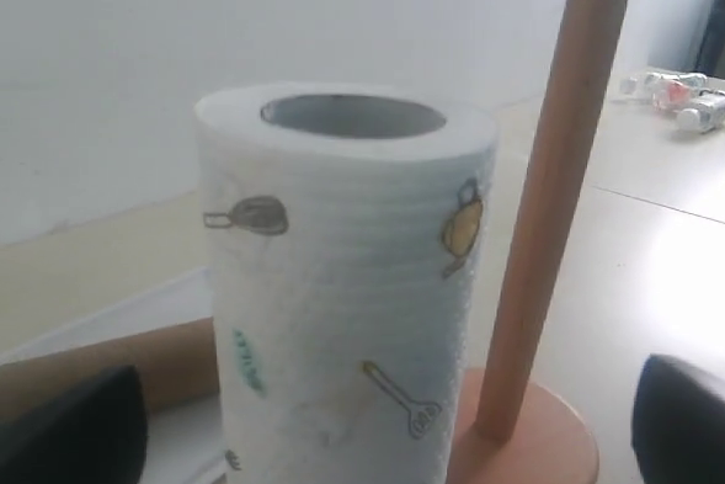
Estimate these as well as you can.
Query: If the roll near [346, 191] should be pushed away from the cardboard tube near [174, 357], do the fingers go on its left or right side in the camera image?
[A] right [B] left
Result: B
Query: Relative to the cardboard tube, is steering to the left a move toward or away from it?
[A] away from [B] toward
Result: B
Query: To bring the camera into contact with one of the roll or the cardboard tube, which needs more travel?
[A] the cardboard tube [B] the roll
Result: A
